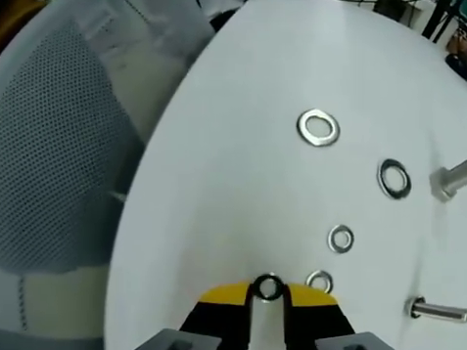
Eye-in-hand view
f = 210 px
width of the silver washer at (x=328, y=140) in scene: 3.4 centimetres
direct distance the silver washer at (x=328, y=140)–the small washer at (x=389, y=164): 5.6 centimetres
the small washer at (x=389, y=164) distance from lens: 14.6 centimetres
